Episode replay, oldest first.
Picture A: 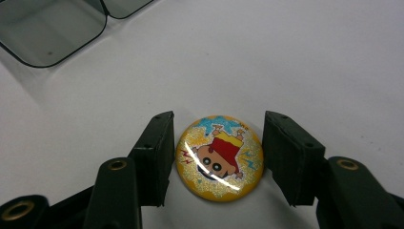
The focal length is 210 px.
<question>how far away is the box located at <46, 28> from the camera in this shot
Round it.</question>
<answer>approximately 6in</answer>
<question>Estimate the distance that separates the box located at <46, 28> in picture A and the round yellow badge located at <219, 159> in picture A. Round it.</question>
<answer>approximately 6in</answer>
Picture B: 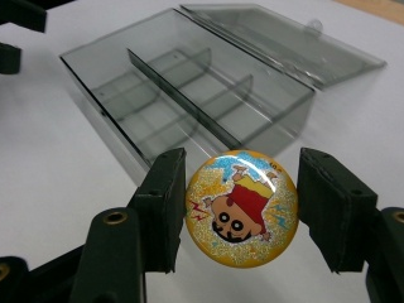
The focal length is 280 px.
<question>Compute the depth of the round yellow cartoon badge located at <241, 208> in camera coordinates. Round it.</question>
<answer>approximately 3in</answer>
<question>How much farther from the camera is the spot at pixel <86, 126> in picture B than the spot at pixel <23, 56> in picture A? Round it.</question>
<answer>4in</answer>
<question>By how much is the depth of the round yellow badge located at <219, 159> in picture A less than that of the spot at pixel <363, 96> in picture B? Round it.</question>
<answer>5in</answer>
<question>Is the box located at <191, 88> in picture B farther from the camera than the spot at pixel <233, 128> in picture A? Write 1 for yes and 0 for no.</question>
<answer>1</answer>
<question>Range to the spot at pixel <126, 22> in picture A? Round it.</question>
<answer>approximately 6in</answer>
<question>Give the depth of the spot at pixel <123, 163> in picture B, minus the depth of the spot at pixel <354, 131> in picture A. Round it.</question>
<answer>4in</answer>
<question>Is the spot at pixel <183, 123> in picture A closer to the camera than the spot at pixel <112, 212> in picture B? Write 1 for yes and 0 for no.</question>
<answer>0</answer>
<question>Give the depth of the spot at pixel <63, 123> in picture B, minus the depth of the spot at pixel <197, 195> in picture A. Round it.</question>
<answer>6in</answer>
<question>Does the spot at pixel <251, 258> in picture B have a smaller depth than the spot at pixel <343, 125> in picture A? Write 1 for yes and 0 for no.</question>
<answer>1</answer>
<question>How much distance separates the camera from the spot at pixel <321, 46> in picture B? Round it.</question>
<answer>approximately 11in</answer>
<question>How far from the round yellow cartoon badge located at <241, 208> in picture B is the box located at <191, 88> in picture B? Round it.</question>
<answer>approximately 8in</answer>
